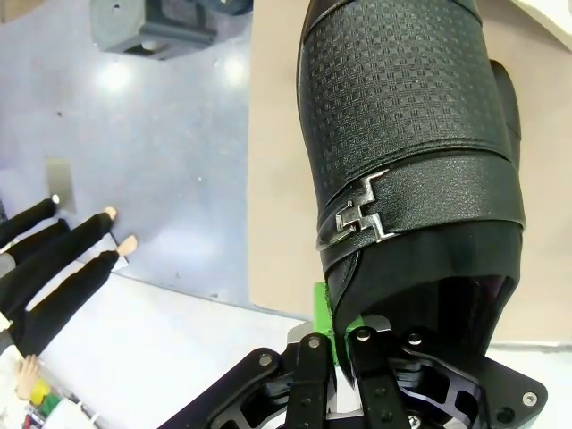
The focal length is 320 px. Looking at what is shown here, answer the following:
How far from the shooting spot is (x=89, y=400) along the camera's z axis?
10.675 ft

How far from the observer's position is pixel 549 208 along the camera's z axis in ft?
1.100

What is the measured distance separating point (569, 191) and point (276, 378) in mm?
447

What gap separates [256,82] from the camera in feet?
1.190

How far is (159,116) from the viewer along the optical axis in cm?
139.9

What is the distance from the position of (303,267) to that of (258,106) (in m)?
0.225

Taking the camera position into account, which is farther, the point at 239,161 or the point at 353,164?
the point at 239,161

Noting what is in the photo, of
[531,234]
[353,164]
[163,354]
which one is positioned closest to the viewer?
[353,164]

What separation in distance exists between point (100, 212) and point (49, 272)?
0.609 m

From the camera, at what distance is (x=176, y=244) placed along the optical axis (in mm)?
1697

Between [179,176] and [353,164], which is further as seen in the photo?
[179,176]

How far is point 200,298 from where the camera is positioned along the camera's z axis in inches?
71.45

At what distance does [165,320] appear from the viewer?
6.439 feet

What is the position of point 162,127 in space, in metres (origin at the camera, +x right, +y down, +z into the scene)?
(-0.605, -0.441, 1.422)

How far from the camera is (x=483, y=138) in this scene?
3.76 inches

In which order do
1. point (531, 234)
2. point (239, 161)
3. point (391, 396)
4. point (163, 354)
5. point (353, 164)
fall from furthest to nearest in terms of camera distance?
point (163, 354), point (239, 161), point (531, 234), point (353, 164), point (391, 396)

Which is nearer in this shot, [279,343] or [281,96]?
[281,96]

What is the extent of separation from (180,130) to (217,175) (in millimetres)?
277

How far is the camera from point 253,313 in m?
1.746

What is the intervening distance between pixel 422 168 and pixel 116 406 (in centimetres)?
416.6

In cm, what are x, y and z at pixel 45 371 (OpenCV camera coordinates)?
(-360.3, 222.8, 342.4)

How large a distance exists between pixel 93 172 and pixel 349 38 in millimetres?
1950

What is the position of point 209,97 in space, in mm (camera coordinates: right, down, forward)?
(-345, -527, 1304)
